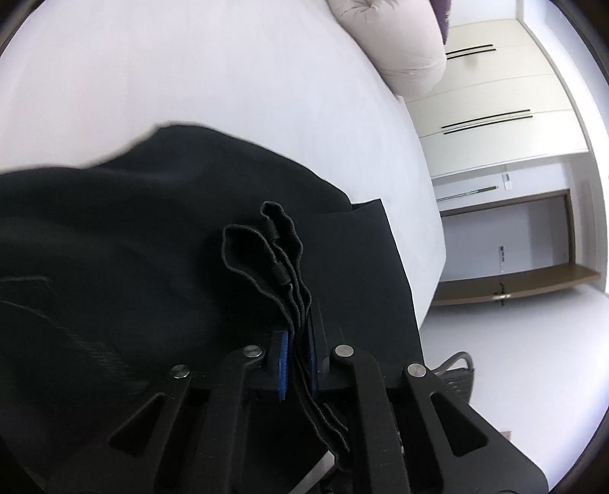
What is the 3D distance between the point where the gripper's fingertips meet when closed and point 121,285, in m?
0.100

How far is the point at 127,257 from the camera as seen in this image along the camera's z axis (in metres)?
0.098

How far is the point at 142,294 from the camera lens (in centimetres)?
10.3

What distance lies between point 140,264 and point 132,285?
0.47 inches

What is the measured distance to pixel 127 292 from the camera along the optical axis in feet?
0.317

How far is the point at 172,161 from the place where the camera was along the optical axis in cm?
12.1

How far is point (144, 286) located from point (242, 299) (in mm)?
57

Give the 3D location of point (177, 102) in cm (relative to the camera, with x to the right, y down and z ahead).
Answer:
(-10.6, -12.8, 15.2)

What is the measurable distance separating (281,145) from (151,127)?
0.147m

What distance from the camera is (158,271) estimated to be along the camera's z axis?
0.363 feet

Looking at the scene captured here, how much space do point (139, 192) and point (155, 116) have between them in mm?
89

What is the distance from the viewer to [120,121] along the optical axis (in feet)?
0.376

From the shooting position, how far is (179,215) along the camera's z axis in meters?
0.121

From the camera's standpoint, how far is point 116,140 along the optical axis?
11.4cm

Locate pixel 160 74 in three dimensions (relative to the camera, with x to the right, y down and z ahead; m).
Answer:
(-0.125, -0.158, 0.136)

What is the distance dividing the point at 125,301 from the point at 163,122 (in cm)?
13.8

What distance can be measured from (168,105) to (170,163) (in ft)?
0.263

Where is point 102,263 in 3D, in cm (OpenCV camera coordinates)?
(-9.9, 0.6, 8.7)

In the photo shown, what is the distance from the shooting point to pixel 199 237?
130mm
